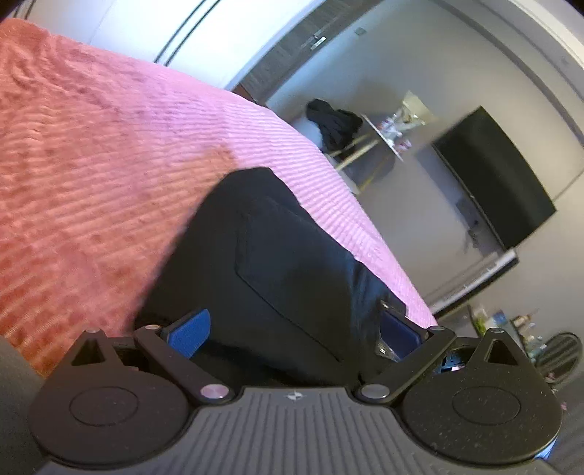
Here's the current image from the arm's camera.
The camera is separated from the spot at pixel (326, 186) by 0.66 m.
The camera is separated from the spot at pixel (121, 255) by 0.19 m.
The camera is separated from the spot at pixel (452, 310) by 1.56 m.
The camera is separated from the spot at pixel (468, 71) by 1.52 m.
